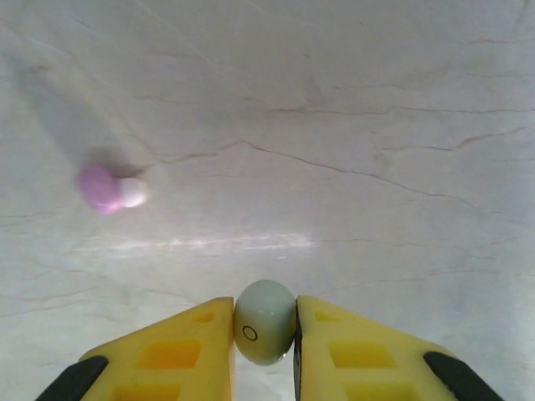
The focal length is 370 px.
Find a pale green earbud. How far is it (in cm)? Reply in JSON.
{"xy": [264, 319], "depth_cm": 8.3}
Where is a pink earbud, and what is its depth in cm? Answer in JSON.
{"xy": [107, 188], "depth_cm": 14.5}
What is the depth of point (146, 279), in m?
0.172
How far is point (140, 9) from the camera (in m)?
0.135
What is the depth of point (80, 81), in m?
0.143
